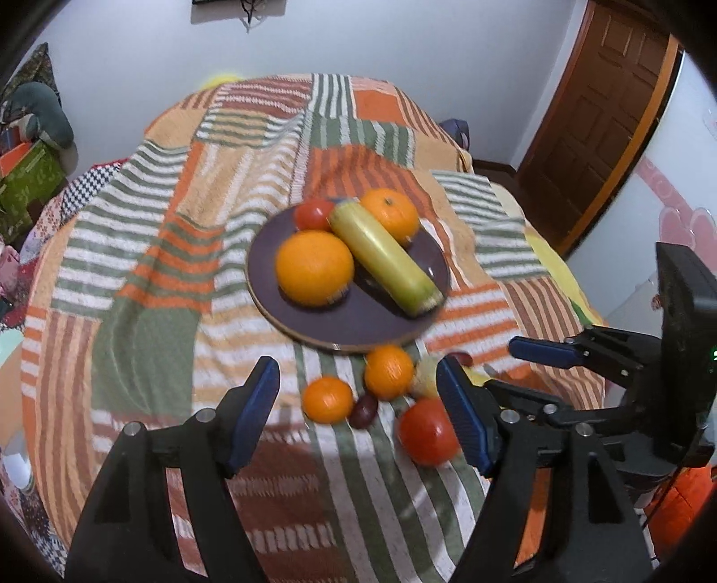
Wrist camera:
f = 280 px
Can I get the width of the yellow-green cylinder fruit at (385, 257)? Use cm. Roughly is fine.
About 3 cm across.
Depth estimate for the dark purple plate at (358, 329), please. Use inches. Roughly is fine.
Approximately 8 in.
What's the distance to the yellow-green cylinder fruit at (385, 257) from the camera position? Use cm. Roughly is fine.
It's about 22 cm away.
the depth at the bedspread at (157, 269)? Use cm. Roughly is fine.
It's 21 cm away.
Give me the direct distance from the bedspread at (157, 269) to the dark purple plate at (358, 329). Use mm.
About 196 mm.
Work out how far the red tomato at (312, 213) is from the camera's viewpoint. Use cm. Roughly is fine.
24 cm, roughly.
